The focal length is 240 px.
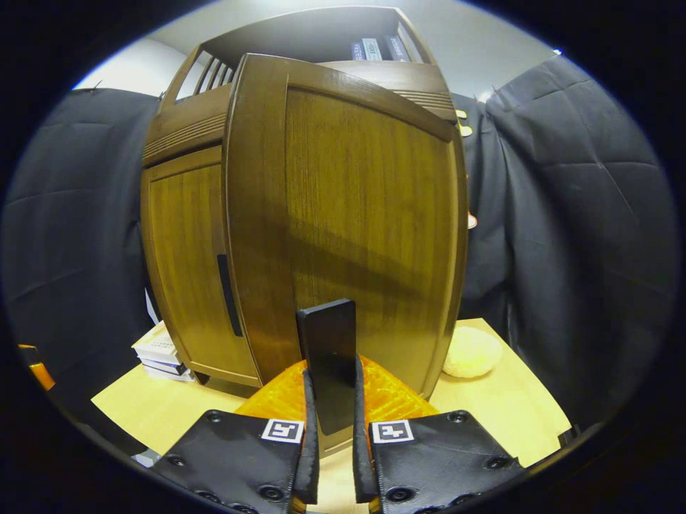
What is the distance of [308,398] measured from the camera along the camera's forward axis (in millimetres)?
90

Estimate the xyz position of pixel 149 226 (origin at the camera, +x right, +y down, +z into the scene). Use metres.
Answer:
(-0.364, -0.069, 0.317)

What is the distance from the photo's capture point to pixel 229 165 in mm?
109

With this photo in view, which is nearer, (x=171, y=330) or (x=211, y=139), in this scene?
(x=211, y=139)

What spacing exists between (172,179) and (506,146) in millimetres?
1330

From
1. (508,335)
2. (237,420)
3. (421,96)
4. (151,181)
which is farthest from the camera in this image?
(508,335)

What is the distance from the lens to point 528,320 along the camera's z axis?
28.11 inches

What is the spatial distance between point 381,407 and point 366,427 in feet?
0.058

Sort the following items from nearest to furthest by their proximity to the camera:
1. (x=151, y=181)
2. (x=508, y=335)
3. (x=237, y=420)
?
1. (x=237, y=420)
2. (x=151, y=181)
3. (x=508, y=335)

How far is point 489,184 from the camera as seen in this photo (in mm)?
919

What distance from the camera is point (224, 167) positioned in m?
0.109

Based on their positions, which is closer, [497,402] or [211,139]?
[211,139]

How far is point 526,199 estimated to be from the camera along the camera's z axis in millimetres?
747

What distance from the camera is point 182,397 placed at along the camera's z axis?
1.271ft

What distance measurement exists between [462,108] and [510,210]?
0.721 meters

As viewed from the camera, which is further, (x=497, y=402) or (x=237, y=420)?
(x=497, y=402)

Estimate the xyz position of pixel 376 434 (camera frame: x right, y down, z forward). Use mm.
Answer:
(13, 72, 58)

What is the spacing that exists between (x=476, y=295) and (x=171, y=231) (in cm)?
119.1

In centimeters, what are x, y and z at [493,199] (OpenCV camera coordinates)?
(73.6, -32.3, 91.9)

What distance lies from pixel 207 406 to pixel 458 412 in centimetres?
61.1

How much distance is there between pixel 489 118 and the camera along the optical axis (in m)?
0.867

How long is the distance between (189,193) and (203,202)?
1.53 inches

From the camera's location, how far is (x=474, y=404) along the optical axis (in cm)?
38.3
